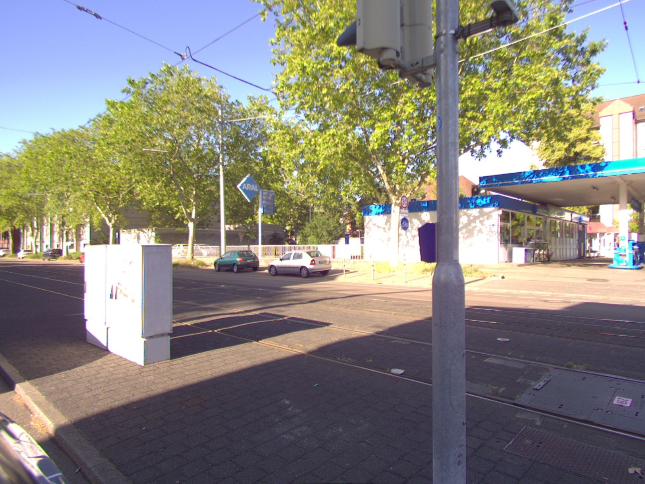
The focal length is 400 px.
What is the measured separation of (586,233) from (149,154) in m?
41.5

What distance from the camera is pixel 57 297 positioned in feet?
39.8

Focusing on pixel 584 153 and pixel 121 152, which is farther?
pixel 584 153

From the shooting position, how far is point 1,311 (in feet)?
31.3

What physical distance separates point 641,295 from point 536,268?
8495mm

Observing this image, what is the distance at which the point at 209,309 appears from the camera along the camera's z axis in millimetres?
9124

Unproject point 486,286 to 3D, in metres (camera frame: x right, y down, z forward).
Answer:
(6.27, 1.66, 15.04)

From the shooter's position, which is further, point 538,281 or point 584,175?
point 584,175

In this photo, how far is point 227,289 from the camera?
44.8 feet

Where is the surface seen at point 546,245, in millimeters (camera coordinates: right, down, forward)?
(14792, 194, 25893)

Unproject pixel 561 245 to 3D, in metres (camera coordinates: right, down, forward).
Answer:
(20.03, 0.33, 32.73)

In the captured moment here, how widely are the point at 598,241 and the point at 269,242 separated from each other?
41211 millimetres

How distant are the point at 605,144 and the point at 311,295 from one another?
53119 millimetres

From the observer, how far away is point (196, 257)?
3752 cm

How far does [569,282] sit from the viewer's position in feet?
49.2

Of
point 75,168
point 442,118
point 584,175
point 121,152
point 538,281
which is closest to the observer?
point 442,118

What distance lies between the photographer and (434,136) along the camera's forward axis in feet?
6.10

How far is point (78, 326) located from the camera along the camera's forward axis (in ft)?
24.2

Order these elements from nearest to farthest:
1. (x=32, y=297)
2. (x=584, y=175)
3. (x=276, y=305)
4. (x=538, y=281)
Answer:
(x=276, y=305), (x=32, y=297), (x=538, y=281), (x=584, y=175)

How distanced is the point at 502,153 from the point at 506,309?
14241 millimetres

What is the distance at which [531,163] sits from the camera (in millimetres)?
59154

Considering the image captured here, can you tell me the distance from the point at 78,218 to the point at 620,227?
61857 mm

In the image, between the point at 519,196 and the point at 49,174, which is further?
the point at 49,174
